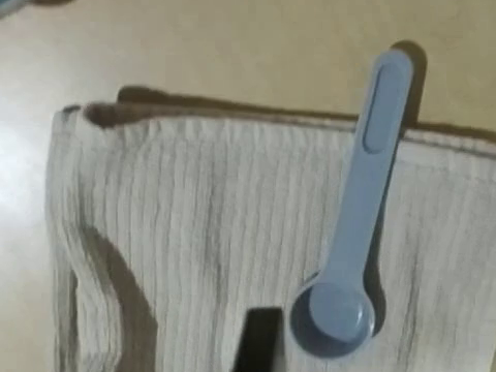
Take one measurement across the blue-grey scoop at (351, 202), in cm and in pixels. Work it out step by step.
Physical size ≈ 13.8 cm
Edges: (327, 359), (373, 69)
Size in the image = √((373 − 327)² + (359 − 69)²) = 294 px
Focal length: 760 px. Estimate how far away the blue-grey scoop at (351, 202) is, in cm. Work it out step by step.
Depth = focal length × physical size / size in the image = 760 × 13.8 / 294 = 35.7 cm
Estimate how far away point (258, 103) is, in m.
0.353
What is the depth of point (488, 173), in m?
0.345
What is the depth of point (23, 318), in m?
0.387
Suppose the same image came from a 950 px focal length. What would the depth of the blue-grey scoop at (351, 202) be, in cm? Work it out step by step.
Depth = focal length × physical size / size in the image = 950 × 13.8 / 294 = 44.6 cm
